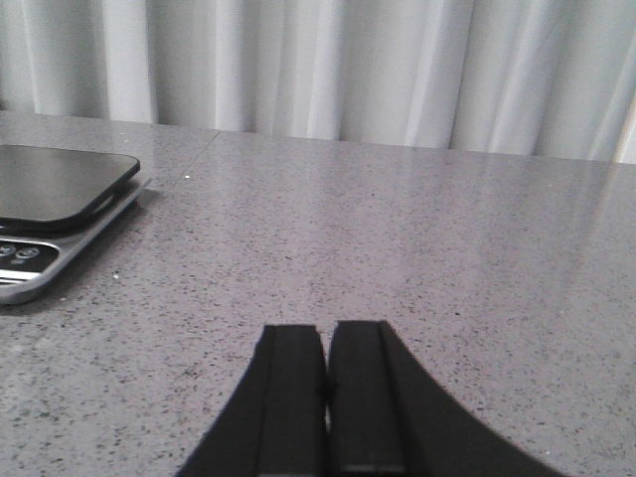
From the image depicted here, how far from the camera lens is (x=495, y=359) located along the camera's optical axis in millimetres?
281

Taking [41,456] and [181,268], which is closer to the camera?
[41,456]

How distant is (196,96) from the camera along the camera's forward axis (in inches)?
27.64

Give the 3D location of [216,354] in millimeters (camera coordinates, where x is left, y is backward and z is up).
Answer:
(53, -265, -69)

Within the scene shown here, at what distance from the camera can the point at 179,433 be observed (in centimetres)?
21.7

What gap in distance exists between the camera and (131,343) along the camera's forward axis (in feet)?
0.88

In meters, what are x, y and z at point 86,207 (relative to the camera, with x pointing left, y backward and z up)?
(0.156, -0.336, 0.014)

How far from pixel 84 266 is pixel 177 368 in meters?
0.12

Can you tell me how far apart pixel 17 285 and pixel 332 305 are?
181 mm

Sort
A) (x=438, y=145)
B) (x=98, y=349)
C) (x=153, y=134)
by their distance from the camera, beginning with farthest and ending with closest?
(x=438, y=145) → (x=153, y=134) → (x=98, y=349)

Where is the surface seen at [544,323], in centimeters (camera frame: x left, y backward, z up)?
(-14.8, -31.8, -6.2)

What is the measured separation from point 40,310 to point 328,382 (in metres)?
0.25

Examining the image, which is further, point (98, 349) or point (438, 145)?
point (438, 145)

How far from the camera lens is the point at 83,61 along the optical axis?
27.28 inches

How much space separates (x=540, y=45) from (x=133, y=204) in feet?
1.76

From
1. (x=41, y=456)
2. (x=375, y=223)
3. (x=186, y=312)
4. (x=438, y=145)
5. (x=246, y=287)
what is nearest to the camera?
(x=41, y=456)

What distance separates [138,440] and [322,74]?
0.55 meters

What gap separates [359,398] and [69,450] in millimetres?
175

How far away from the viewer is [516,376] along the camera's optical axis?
0.27 m

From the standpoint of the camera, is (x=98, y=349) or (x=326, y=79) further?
(x=326, y=79)

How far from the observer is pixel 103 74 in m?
0.70

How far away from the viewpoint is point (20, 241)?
0.31 metres

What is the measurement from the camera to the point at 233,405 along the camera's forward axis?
79mm
